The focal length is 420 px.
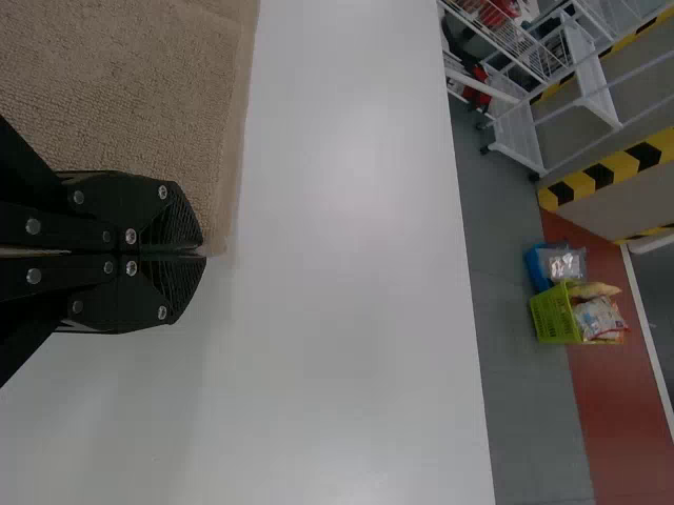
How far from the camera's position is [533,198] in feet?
7.027

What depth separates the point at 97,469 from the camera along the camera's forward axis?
167 mm

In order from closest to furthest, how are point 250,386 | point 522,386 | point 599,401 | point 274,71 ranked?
point 250,386
point 274,71
point 522,386
point 599,401

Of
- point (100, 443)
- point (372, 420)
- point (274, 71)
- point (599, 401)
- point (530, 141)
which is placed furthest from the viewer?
point (530, 141)

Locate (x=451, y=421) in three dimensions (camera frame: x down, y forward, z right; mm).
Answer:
(115, 276, 73)

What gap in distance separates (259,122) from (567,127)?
2214mm

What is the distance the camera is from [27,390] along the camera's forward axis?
0.163 metres

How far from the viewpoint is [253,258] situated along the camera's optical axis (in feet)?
0.778

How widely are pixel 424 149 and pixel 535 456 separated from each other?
1549mm

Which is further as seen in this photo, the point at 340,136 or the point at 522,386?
the point at 522,386

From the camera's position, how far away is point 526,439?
1.504 metres

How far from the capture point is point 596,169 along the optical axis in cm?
193.4

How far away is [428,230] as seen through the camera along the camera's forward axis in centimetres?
32.9

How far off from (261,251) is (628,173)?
6.936 feet

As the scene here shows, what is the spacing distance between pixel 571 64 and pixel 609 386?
147.9 centimetres

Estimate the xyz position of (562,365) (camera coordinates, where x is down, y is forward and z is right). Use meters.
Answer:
(0.504, 1.788, 0.959)

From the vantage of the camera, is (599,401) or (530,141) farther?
(530,141)

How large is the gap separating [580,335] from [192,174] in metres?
1.700

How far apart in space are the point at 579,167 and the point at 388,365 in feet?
6.954

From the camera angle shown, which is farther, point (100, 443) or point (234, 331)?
point (234, 331)

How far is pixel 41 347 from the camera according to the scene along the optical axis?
170 mm

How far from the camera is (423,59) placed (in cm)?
41.6

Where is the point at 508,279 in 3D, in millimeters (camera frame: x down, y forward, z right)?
(126, 1773, 712)
